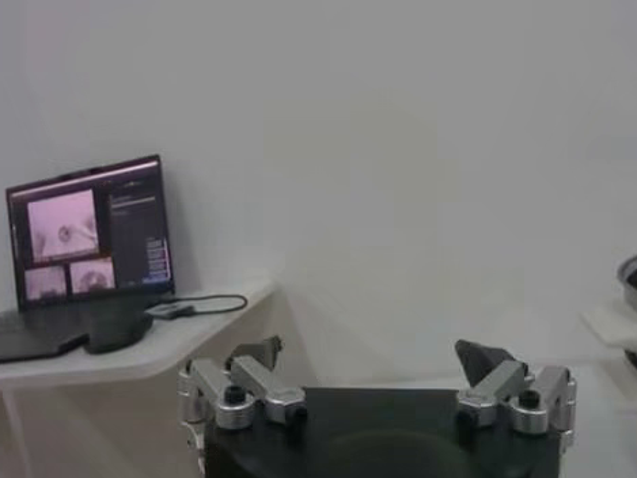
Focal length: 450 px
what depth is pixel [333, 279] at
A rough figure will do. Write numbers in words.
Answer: seventy-seven centimetres
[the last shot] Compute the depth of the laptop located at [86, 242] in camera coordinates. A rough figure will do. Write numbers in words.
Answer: eighty-five centimetres
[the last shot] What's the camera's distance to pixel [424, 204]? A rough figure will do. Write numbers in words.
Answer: seventy-one centimetres
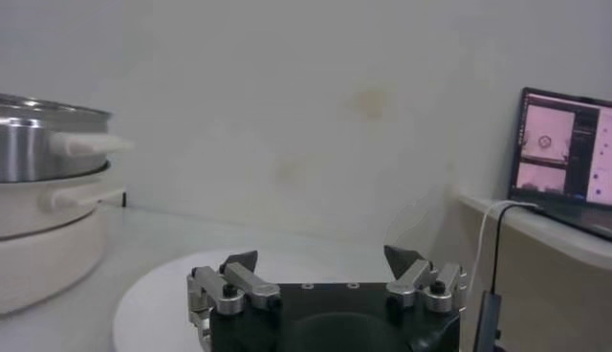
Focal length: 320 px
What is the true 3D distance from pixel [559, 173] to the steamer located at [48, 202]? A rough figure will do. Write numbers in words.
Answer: ninety-two centimetres
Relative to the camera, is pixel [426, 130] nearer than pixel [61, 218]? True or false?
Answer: false
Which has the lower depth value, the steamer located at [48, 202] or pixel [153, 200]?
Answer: the steamer located at [48, 202]
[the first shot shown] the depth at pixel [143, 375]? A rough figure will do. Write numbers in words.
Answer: forty-nine centimetres
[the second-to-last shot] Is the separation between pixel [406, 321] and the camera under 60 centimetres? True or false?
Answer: false
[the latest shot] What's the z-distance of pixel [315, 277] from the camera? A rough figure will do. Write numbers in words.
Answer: fifty-one centimetres
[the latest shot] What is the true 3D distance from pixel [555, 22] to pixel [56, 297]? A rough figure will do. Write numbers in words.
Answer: one hundred four centimetres
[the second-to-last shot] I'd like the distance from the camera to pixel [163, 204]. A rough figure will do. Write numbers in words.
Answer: eighty-one centimetres
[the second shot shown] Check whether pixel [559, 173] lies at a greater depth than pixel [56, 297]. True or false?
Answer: true
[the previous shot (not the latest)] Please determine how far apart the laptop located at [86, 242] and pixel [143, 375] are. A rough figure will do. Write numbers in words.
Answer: forty-five centimetres
